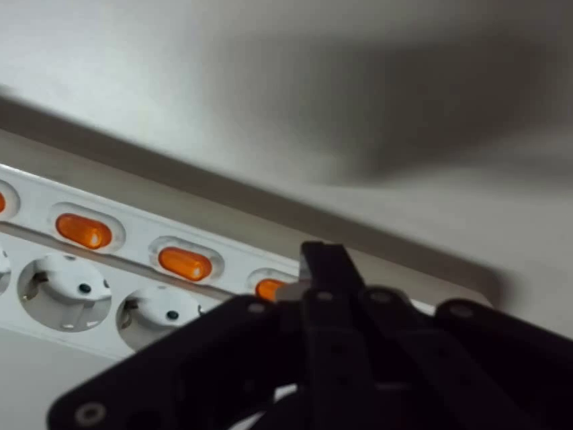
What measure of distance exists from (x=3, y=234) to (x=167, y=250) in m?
0.06

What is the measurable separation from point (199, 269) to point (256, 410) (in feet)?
0.28

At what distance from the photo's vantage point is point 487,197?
0.23m

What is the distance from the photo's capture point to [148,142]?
0.21 m

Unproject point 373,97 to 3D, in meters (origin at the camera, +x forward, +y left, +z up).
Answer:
(0.209, -0.035, 0.048)

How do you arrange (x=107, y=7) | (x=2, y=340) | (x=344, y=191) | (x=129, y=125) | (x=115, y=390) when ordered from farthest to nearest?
(x=2, y=340)
(x=344, y=191)
(x=129, y=125)
(x=107, y=7)
(x=115, y=390)

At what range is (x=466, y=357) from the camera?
100 millimetres

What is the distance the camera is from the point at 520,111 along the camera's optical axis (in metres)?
0.22

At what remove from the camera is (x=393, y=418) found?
8.7 cm

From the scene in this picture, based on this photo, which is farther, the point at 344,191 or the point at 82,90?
the point at 344,191

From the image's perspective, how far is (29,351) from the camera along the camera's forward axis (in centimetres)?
25.9

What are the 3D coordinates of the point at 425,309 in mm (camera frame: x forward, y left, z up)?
(218, -59, -41)

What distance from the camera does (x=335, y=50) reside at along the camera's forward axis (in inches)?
7.84

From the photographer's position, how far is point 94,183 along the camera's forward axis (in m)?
0.19

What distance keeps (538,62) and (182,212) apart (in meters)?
0.15

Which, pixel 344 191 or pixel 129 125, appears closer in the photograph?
pixel 129 125

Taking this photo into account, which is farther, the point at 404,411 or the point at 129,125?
the point at 129,125

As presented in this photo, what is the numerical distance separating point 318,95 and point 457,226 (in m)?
0.09

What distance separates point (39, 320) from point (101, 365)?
0.240ft

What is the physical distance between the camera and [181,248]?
7.72 inches

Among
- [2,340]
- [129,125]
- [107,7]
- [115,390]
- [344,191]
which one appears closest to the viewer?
[115,390]

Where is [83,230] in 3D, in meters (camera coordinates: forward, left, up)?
(0.187, 0.080, -0.006)

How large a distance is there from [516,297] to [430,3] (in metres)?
0.15
